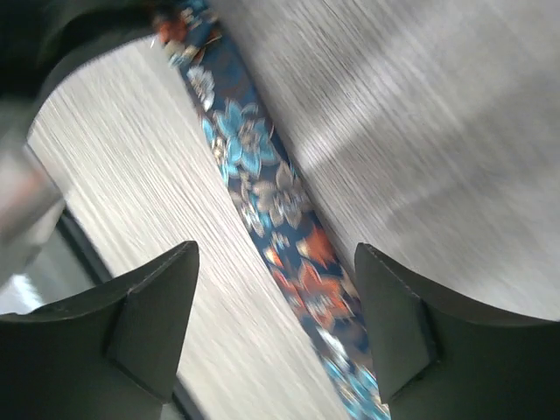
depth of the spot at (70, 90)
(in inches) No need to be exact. 10
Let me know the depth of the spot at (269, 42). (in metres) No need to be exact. 0.18
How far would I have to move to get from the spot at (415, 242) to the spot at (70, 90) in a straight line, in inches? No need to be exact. 11
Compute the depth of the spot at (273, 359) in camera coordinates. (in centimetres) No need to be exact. 24
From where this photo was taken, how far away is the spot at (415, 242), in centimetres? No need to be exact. 17
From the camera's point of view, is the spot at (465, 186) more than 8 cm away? yes
